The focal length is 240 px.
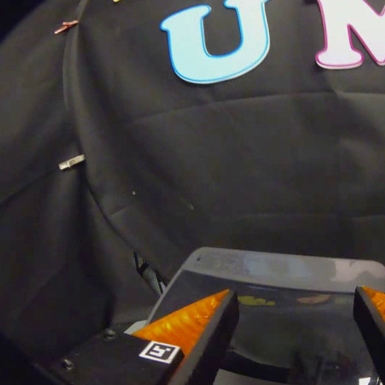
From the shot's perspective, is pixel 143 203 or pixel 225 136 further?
pixel 143 203

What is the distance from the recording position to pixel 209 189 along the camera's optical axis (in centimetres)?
73.8

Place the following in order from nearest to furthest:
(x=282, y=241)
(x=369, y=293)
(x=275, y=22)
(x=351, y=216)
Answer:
(x=369, y=293)
(x=275, y=22)
(x=351, y=216)
(x=282, y=241)

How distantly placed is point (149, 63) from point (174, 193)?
1.583 feet

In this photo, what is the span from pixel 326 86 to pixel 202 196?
1.684 ft

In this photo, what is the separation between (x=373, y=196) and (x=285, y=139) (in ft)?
1.023

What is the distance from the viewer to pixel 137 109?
2.332 ft

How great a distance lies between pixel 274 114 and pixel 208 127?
0.610 feet

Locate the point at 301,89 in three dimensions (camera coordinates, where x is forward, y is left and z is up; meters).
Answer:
(0.480, -0.235, 0.290)

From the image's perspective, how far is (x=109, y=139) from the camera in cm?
81.1

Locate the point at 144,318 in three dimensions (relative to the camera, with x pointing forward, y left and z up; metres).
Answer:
(0.996, 0.300, -0.657)

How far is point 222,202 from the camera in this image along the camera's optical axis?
745 mm

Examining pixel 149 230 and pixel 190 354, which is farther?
pixel 149 230

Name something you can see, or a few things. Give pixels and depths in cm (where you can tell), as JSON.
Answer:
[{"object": "small dark washing machine", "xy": [290, 333]}, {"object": "cable", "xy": [148, 275]}, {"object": "black cloth wall", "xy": [275, 158], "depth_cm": 59.7}]

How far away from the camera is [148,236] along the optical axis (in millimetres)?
950

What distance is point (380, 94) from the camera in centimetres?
38.8

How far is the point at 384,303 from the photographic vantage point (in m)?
0.085

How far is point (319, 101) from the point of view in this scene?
18.65 inches
